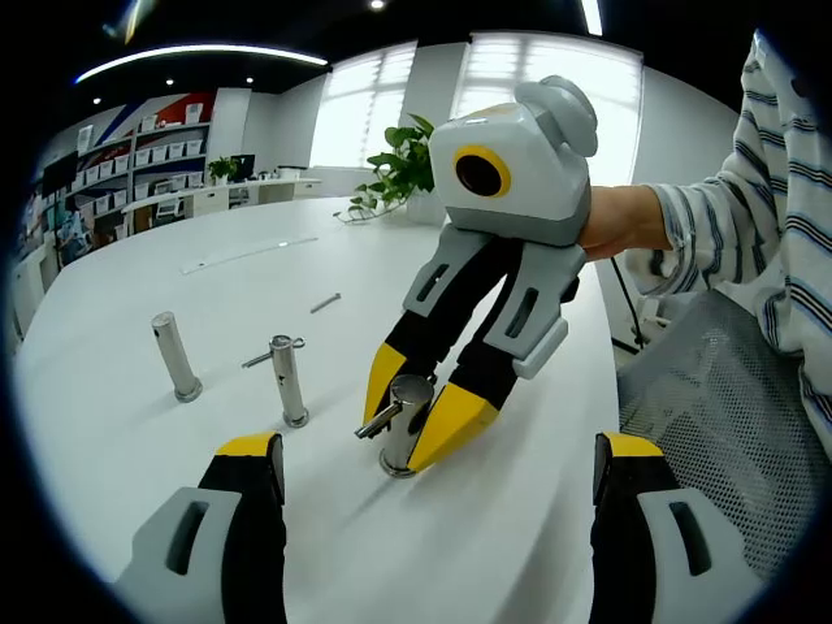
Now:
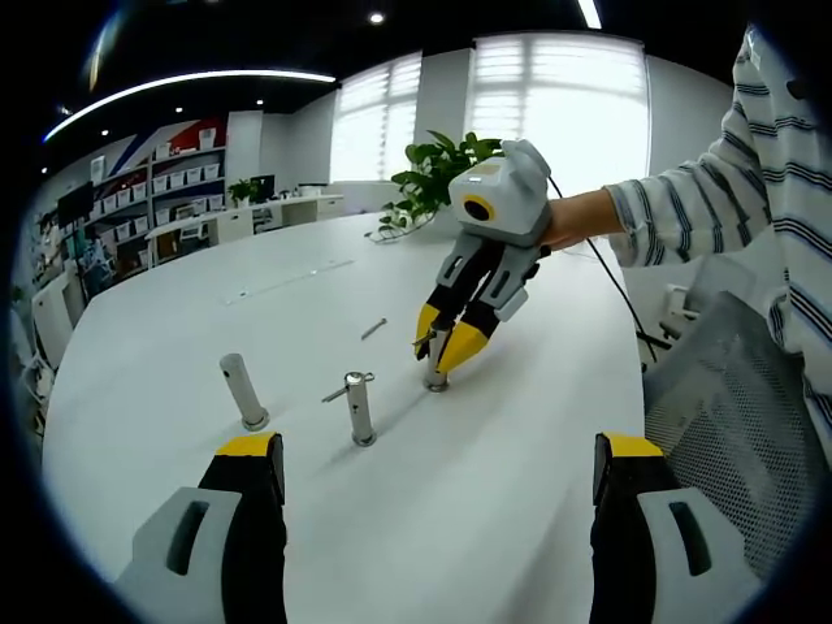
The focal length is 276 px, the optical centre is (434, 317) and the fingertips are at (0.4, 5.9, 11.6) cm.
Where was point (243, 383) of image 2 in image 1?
[175, 348]
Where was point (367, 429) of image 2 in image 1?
[298, 408]
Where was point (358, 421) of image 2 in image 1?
[288, 398]
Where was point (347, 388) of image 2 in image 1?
[272, 353]
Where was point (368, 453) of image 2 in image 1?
[300, 435]
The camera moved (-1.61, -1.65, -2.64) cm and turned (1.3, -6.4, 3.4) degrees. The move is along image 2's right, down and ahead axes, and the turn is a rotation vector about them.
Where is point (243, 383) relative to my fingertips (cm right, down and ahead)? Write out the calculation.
Match in image 1: (175, 348)
Lens distortion: large, but it has little effect on this depth
With the camera's turn undone = (175, 348) rotated by (-1.3, 6.4, -3.4) degrees = (229, 364)
Shift in y = 364 - 383 = -19 px
Pixels from centre = 364 - 317 = 47 px
Depth = (focal length * move down - pixels from centre * move ahead) / shift = (276 * (-1.65) - 47 * (-2.64)) / (-19) = (-455.4 - (-124.08)) / (-19) = -331.32 / (-19) = 17.4 cm
Right of the camera: about -15.0 cm
Down from the camera: about 5.2 cm
From the fingertips = (right, down, depth) - fingertips = (-15.0, 5.2, 17.4) - (0.4, 5.9, 11.6) = (-15.4, -0.7, 5.8) cm
Would closing now pinch that exact spot? no
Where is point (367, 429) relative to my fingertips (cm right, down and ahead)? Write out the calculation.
Match in image 1: (298, 408)
Lens distortion: too large to triangulate
Depth by eye: about 18.3 cm
Right of the camera: about -4.8 cm
Down from the camera: about 8.1 cm
From the fingertips = (right, down, depth) - fingertips = (-4.8, 8.1, 18.3) - (0.4, 5.9, 11.6) = (-5.2, 2.2, 6.7) cm
Would closing now pinch that exact spot? no
